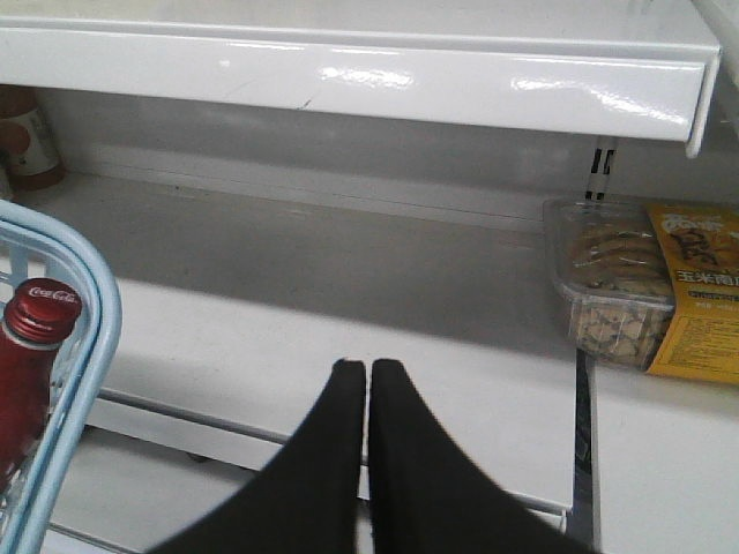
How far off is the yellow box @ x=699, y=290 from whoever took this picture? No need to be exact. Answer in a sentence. Along the camera's viewing axis, the yellow box @ x=699, y=290 is 42 cm out.
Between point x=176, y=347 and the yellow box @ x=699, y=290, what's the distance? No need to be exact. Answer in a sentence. The straight-line distance between point x=176, y=347 and the yellow box @ x=699, y=290 is 44 cm.
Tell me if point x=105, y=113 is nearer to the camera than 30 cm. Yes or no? no
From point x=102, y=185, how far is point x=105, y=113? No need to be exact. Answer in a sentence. The direct distance between point x=102, y=185 and point x=105, y=113 works out to 10 cm.
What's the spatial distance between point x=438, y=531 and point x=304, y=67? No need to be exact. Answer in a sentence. Point x=304, y=67 lies at a distance from point x=438, y=531 of about 23 cm.
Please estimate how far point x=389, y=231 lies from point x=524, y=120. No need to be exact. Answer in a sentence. The direct distance between point x=389, y=231 and point x=524, y=120 works out to 45 cm.
